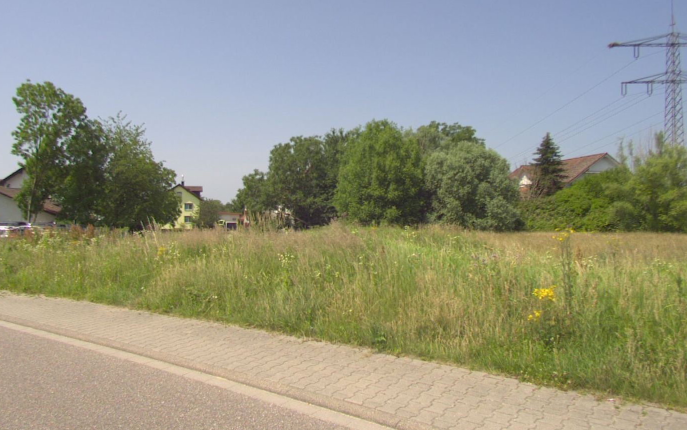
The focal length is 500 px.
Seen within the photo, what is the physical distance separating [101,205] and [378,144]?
3041cm

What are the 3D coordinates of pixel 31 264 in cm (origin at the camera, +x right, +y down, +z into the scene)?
(-685, 105, 1032)

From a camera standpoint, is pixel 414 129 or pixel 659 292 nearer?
pixel 659 292

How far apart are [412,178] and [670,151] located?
24.1 meters

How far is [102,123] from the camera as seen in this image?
54.5 metres

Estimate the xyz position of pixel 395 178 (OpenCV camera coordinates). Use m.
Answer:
(4.48, -3.07, 44.48)

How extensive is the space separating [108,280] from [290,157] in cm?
4482

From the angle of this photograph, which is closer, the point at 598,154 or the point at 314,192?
the point at 314,192

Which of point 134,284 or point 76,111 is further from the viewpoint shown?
point 76,111

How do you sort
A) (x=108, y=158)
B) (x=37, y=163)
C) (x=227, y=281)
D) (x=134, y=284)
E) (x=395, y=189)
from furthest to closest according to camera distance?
(x=108, y=158) → (x=37, y=163) → (x=395, y=189) → (x=134, y=284) → (x=227, y=281)

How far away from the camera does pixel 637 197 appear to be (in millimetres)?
51589

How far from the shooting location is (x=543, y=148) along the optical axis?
65163 mm

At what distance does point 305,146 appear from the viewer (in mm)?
52991

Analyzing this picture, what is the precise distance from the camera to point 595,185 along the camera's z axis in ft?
199

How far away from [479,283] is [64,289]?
743 cm

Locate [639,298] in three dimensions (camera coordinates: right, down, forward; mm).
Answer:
(3125, 858, 5685)

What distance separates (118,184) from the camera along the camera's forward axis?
5218 cm

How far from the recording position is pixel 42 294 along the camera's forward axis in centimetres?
906

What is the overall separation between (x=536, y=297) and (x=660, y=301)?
1136 millimetres

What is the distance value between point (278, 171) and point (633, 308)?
166 ft

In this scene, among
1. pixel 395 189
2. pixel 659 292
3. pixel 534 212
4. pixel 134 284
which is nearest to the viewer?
pixel 659 292

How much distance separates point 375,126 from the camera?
50451mm

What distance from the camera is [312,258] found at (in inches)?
293
